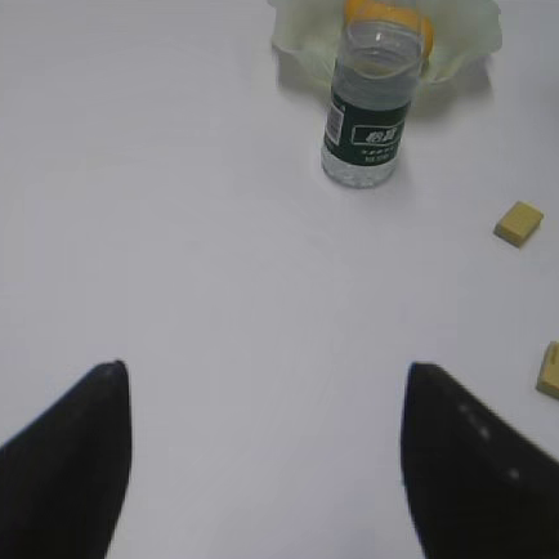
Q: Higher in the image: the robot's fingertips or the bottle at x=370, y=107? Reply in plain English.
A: The bottle at x=370, y=107 is higher in the image.
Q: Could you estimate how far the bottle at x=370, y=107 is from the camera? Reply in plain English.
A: Its depth is about 17.4 inches.
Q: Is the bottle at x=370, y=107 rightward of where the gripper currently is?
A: yes
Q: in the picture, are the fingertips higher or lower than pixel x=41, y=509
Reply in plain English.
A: In the picture, the fingertips appear higher than pixel x=41, y=509.
